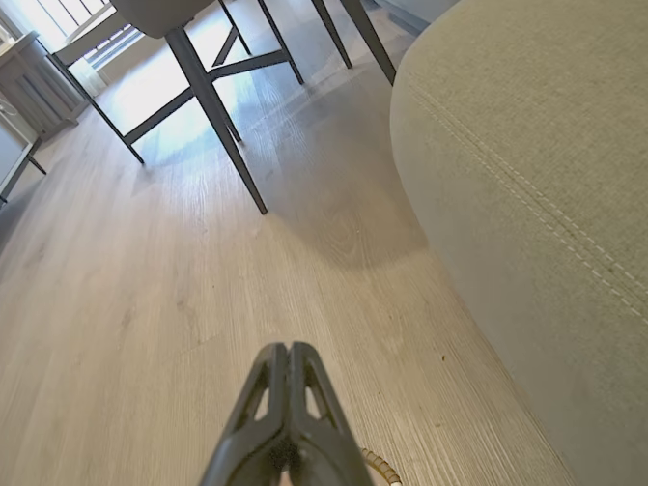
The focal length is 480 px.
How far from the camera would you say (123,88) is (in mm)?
3100

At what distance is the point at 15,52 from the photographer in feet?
9.591

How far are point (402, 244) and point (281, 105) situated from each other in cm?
84.7

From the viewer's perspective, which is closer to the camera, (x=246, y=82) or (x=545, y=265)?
(x=545, y=265)

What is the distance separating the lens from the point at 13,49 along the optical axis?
285.3 cm

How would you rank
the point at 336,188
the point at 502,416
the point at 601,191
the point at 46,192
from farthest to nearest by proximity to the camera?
the point at 46,192, the point at 336,188, the point at 502,416, the point at 601,191

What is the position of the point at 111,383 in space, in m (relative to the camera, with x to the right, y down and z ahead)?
(-0.435, 0.286, 0.923)

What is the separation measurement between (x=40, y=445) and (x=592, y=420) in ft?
3.326

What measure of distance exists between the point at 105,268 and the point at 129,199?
372mm

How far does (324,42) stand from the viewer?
1668 millimetres

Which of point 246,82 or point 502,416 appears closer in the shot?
point 502,416

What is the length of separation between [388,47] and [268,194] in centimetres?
56.9

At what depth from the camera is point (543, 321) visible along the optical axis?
0.917 ft

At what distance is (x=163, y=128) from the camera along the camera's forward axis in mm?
1978

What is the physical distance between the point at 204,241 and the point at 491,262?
0.918 meters

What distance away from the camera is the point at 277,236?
1000 millimetres

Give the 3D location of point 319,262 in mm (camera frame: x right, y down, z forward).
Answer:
(-10, 36, 873)

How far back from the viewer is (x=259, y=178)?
122.7 cm

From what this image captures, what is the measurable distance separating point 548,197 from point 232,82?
1828mm

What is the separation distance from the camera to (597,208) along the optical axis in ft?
0.781

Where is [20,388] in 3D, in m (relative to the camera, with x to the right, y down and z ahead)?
(-0.748, 0.359, 1.087)

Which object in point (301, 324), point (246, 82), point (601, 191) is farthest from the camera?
point (246, 82)

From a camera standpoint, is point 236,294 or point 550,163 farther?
point 236,294
